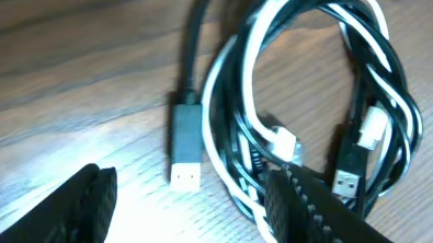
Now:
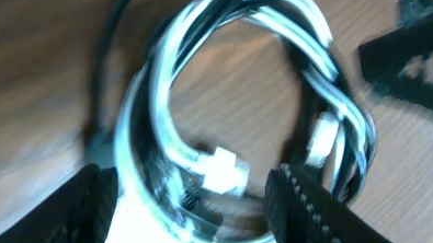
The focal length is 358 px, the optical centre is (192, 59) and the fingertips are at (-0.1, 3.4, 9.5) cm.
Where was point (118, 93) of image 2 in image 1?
[206, 60]
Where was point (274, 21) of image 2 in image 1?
[346, 14]
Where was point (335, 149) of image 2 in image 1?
[385, 135]
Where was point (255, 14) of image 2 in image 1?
[332, 5]
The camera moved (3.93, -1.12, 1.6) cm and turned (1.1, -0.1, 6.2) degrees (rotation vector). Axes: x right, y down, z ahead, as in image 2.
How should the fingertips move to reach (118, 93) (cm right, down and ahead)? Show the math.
Same point in image 1: (206, 60)
Lens distortion: small
Corrected for the turn = (206, 60) rotated by (-1.1, 0.1, -6.2) degrees = (207, 65)
Shift in x = 207 - 118 = 89 px
Pixels from centre = 207 - 192 = 15 px
Depth = (focal length * move right - pixels from centre * move ahead) / shift = (358 * 3.93 - 15 * 1.6) / 89 = (1406.94 - 24) / 89 = 1382.94 / 89 = 15.5 cm
Right of the camera = (x - centre x) * depth / focal length = (118 - 192) * 15.5 / 358 = -3.2 cm
Down from the camera = (y - centre y) * depth / focal length = (93 - 59) * 15.5 / 358 = 1.5 cm
Offset = (right, down, depth) - fingertips = (-3.2, 1.5, 15.5) - (-0.1, 3.4, 9.5) = (-3.1, -1.9, 6.0) cm
If I closed now, would that point be between the fingertips? no
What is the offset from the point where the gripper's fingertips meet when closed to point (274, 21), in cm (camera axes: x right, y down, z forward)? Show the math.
Same point in image 1: (346, 14)
Lens distortion: small
Corrected for the turn = (346, 14) rotated by (-1.1, 0.1, -6.2) degrees = (341, 5)
Shift in x = 341 - 274 = 67 px
Pixels from centre = 341 - 192 = 149 px
Depth = (focal length * move right - pixels from centre * move ahead) / shift = (358 * 3.93 - 149 * 1.6) / 67 = (1406.94 - 238.4) / 67 = 1168.54 / 67 = 17.4 cm
Right of the camera = (x - centre x) * depth / focal length = (274 - 192) * 17.4 / 358 = 4.0 cm
Down from the camera = (y - centre y) * depth / focal length = (21 - 59) * 17.4 / 358 = -1.8 cm
Offset = (right, down, depth) - fingertips = (4.0, -1.8, 17.4) - (-0.1, 3.4, 9.5) = (4.1, -5.2, 7.9) cm
If I closed now, would that point be between the fingertips? no
